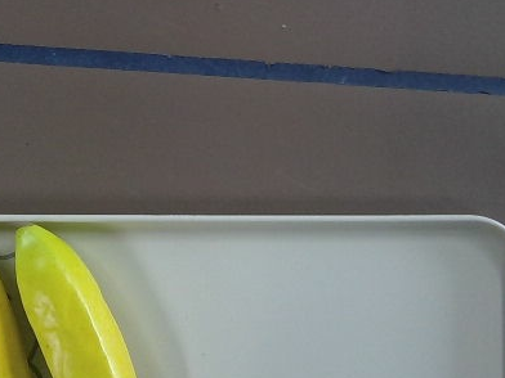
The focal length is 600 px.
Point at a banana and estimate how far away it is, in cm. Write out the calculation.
Position in the image: (76, 329)
Opposite edges: (44, 354), (118, 328)
Size in the image = √((118 − 44)² + (354 − 328)²) = 78 px
Physical size ≈ 3.7 cm
Distance = focal length × physical size ÷ size in the image = 600 × 3.7 ÷ 78 = 28.5 cm
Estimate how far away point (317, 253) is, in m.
0.322
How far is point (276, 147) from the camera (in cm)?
32.4
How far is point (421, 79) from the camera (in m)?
0.328
